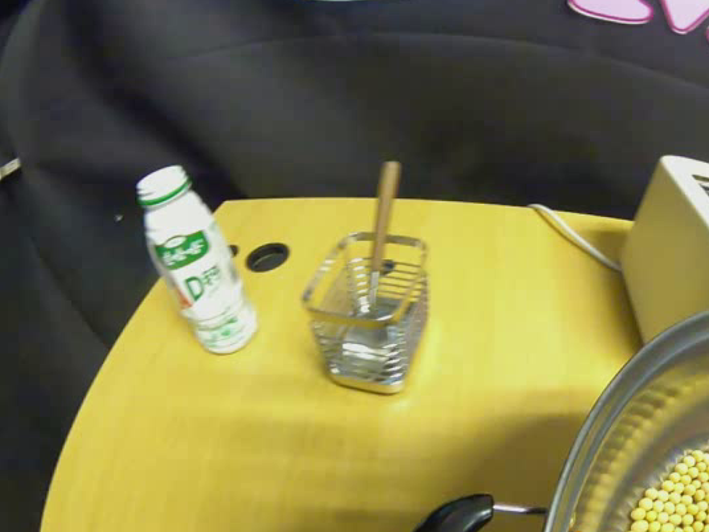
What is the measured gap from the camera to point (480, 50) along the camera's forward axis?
0.431 metres

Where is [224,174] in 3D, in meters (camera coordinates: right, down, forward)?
(-0.196, -0.156, 0.592)

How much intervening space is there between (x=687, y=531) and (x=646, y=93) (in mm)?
549

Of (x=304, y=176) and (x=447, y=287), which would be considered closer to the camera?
(x=447, y=287)

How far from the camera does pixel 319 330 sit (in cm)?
26.8

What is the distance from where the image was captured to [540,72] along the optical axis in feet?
1.425

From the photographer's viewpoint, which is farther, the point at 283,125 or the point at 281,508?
the point at 283,125

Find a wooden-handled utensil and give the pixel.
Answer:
(382, 213)

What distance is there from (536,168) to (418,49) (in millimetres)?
240

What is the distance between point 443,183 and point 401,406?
383mm

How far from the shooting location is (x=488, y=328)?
0.331 metres

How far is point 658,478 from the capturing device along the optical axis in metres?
0.130

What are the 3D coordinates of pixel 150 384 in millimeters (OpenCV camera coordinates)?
(-187, 102, 331)

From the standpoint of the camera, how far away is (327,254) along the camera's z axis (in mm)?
438

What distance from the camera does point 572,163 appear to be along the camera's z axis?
504 millimetres

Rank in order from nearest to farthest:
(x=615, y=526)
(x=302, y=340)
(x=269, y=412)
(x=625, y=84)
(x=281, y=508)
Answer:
(x=615, y=526), (x=281, y=508), (x=269, y=412), (x=302, y=340), (x=625, y=84)

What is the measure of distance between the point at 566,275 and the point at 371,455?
26.7 cm

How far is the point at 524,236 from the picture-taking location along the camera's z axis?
0.430m
